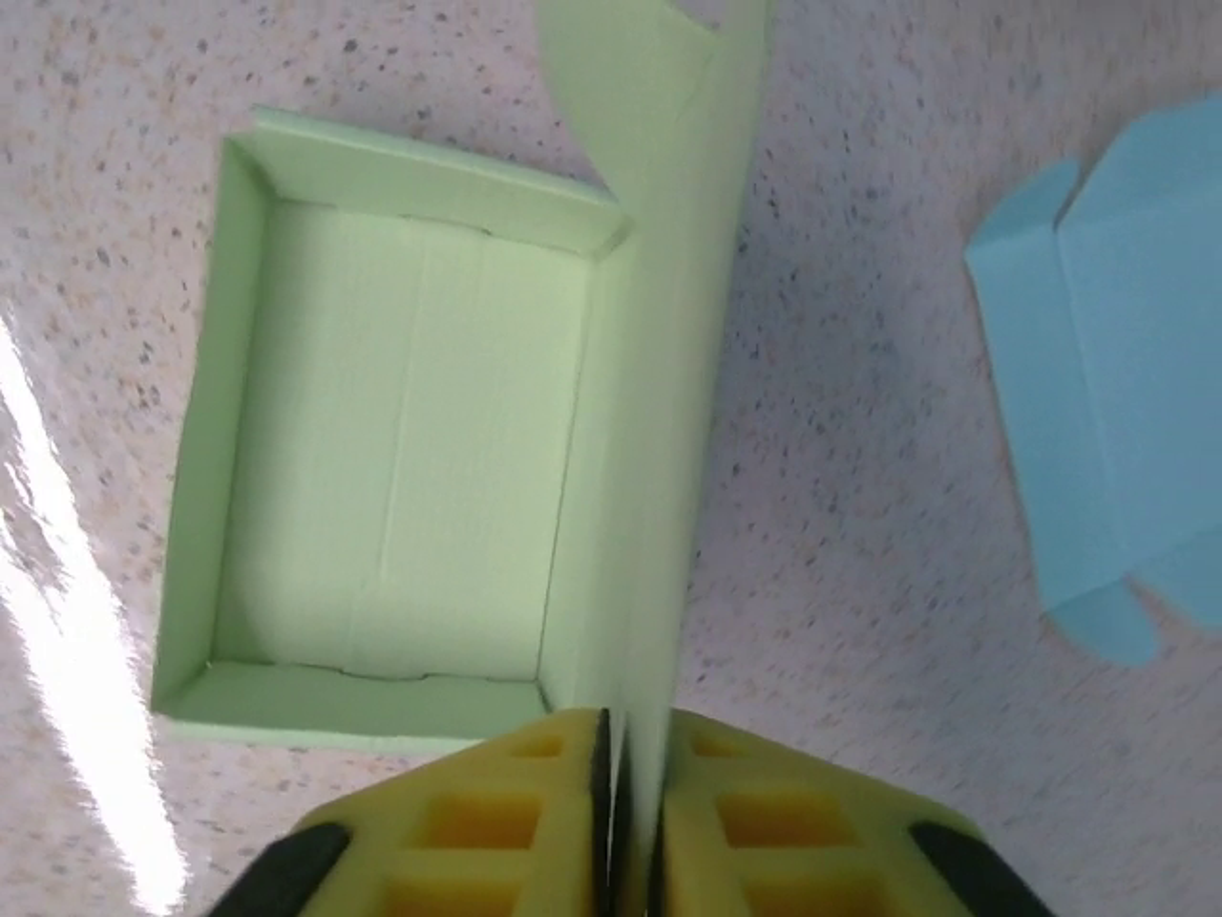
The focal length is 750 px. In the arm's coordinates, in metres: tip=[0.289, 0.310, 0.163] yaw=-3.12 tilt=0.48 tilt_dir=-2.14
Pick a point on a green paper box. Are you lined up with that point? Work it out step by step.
Green paper box: pixel (447, 425)
Going straight down, the gripper lands at: (487, 546)
Gap right in the image ≈ -0.011 m
Gap up in the image ≈ 0.039 m
Image right, in the arm's axes = (cos(yaw), sin(yaw)) = (cos(-3.12), sin(-3.12)) = (-1.000, -0.022)
Image up, in the arm's axes = (-sin(yaw), cos(yaw)) = (0.022, -1.000)
Move = gap right × image right + gap up × image up = -0.011 × (-1.000, -0.022) + 0.039 × (0.022, -1.000) = (0.012, -0.039) m
Target = tip + move = (0.289, 0.310) + (0.012, -0.039) = (0.301, 0.271) m
Distance to move = √(0.012² + (-0.039)²) = 0.041 m
Lined up (within 0.02 m)? 0.041 ≥ 0.02, so no
